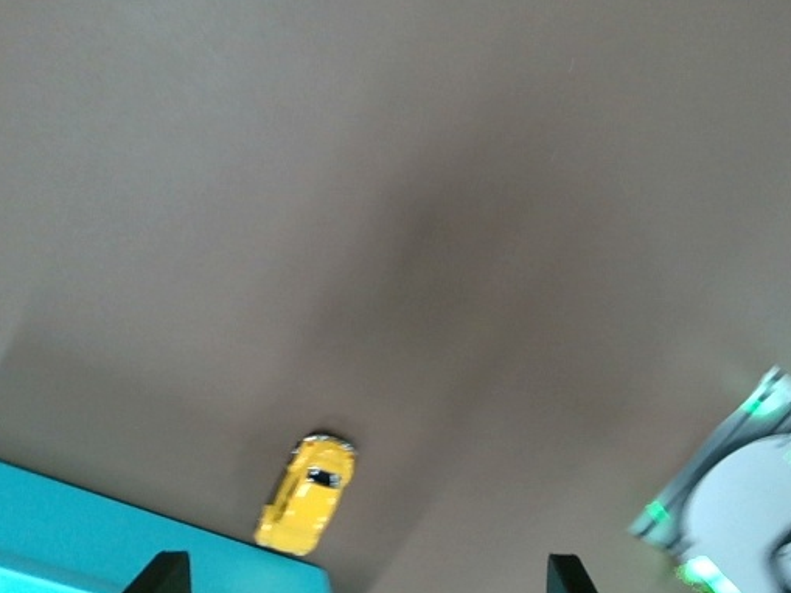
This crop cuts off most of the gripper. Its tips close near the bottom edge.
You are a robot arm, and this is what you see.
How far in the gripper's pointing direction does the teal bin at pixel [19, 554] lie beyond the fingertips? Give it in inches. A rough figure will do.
In the pointing direction, the distance still to close between the jaws and the teal bin at pixel [19, 554] is 8 inches.

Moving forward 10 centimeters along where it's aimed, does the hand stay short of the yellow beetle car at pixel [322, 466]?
yes

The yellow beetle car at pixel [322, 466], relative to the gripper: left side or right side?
To line up with the yellow beetle car at pixel [322, 466], the gripper must shift left.

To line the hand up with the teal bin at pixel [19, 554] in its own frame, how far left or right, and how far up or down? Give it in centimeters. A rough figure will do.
The alignment correction needed for the teal bin at pixel [19, 554] in the gripper's own frame is 23 centimeters to the left and 9 centimeters down.

